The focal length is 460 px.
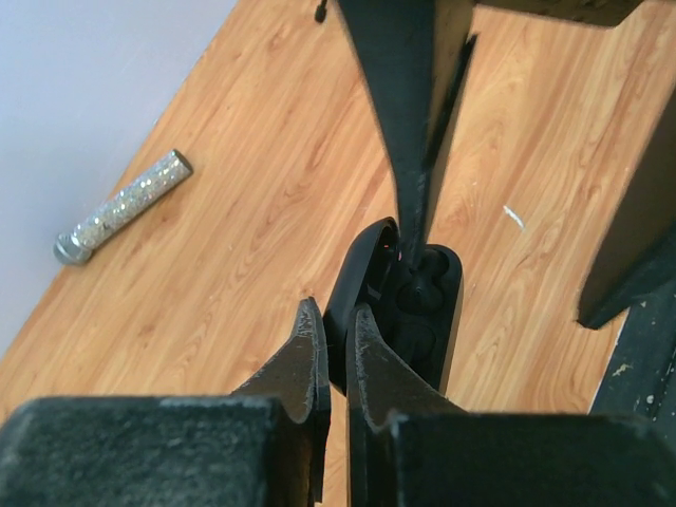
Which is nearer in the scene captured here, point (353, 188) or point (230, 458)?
point (230, 458)

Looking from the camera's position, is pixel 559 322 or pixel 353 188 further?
pixel 353 188

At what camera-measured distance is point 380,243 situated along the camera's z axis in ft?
0.505

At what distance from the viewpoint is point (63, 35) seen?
2.004ft

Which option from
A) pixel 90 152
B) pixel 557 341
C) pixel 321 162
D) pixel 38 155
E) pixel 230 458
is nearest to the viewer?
pixel 230 458

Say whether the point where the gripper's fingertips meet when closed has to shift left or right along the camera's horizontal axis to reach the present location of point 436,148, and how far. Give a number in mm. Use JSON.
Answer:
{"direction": "right", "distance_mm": 22}

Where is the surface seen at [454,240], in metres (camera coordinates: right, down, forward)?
(0.111, -0.013, 0.432)

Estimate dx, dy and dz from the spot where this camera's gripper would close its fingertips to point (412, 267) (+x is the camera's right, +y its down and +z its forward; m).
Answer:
(0.024, -0.014, 0.004)

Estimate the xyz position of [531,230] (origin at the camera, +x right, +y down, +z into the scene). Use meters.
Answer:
(0.173, -0.020, 0.404)

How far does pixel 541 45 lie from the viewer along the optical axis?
0.481 m

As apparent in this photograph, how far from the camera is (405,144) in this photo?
0.102 metres

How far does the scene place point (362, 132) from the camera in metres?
0.540

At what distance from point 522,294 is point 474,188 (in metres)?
0.118

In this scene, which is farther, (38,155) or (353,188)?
(38,155)

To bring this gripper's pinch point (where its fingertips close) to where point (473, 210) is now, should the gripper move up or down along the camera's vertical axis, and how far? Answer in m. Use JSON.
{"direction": "up", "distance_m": 0.060}

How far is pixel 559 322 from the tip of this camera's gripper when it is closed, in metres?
0.280

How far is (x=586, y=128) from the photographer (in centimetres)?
42.1

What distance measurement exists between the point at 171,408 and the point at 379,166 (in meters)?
0.490

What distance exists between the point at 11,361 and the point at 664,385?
78.0cm

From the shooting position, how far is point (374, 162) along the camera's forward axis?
514mm

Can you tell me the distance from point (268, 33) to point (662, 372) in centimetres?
67.3

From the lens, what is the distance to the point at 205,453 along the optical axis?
0.032 metres

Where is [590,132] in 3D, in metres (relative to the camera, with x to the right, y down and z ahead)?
(0.234, -0.112, 0.417)

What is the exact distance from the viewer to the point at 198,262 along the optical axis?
570 mm

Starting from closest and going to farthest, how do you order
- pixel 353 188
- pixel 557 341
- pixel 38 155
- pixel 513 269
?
pixel 557 341, pixel 513 269, pixel 353 188, pixel 38 155

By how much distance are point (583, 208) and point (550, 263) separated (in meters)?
0.058

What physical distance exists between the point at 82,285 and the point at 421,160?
67.1cm
